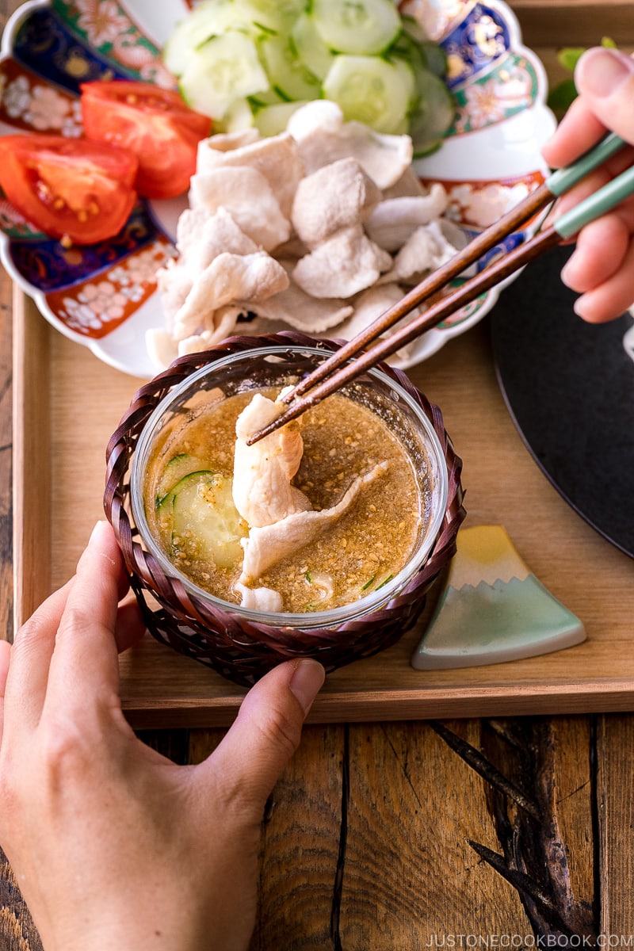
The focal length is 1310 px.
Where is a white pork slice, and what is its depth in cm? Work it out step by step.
Pixel: (296, 528)
Edge pixels: (242, 574), (386, 467)
Span in the image = √((386 - 242)² + (574 - 467)²) = 179 px
Actual span ≈ 5.4 cm
Distance = focal length · actual span / span in the image = 1310 · 5.4 / 179 = 39.5 cm
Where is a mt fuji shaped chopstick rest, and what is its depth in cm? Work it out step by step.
Pixel: (494, 609)
Edge pixels: (430, 620), (554, 597)
Span in the image = √((554 - 430)² + (620 - 597)²) = 126 px
Actual span ≈ 4.3 cm
Distance = focal length · actual span / span in the image = 1310 · 4.3 / 126 = 44.7 cm
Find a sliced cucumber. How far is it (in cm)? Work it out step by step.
Pixel: (206, 520)
Edge pixels: (194, 472), (219, 567)
Span in the image = √((219 - 194)² + (567 - 472)²) = 98 px
Actual span ≈ 3.0 cm
Distance = focal length · actual span / span in the image = 1310 · 3.0 / 98 = 40.1 cm
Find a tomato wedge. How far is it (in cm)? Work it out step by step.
Pixel: (147, 131)
Edge pixels: (84, 82), (193, 172)
Span in the image = √((193 - 84)² + (172 - 82)²) = 141 px
Actual span ≈ 5.5 cm
Distance = focal length · actual span / span in the image = 1310 · 5.5 / 141 = 51.1 cm
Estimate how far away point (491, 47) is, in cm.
53.6
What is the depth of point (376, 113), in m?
0.514
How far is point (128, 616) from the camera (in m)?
0.435
